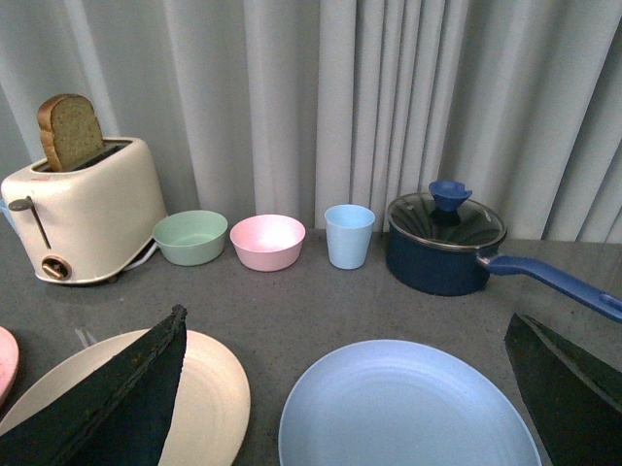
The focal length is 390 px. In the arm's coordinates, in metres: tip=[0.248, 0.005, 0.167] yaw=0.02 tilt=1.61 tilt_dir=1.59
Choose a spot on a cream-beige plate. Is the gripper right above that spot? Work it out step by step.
Cream-beige plate: pixel (212, 403)
Where the gripper would land: below the image
Offset right in the image ≈ -0.112 m
Offset up in the image ≈ 0.180 m
Image right, in the arm's axes = (cos(yaw), sin(yaw)) = (cos(0.02), sin(0.02)) = (1.000, 0.020)
Image up, in the arm's axes = (-sin(yaw), cos(yaw)) = (-0.020, 1.000)
Move = offset right × image right + offset up × image up = -0.112 × (1.000, 0.020) + 0.180 × (-0.020, 1.000) = (-0.116, 0.178) m
New position = tip + move = (0.248, 0.005) + (-0.116, 0.178) = (0.132, 0.183) m
Distance to move = √((-0.116)² + 0.178²) = 0.212 m
Lined up (within 0.02 m)? 0.212 ≥ 0.02, so no
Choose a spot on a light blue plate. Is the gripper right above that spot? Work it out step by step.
Light blue plate: pixel (381, 402)
Where the gripper would land: below the image
Offset right in the image ≈ 0.056 m
Offset up in the image ≈ 0.190 m
Image right, in the arm's axes = (cos(yaw), sin(yaw)) = (cos(0.02), sin(0.02)) = (1.000, 0.020)
Image up, in the arm's axes = (-sin(yaw), cos(yaw)) = (-0.020, 1.000)
Move = offset right × image right + offset up × image up = 0.056 × (1.000, 0.020) + 0.190 × (-0.020, 1.000) = (0.052, 0.191) m
New position = tip + move = (0.248, 0.005) + (0.052, 0.191) = (0.300, 0.196) m
Distance to move = √(0.052² + 0.191²) = 0.198 m
Lined up (within 0.02 m)? 0.198 ≥ 0.02, so no
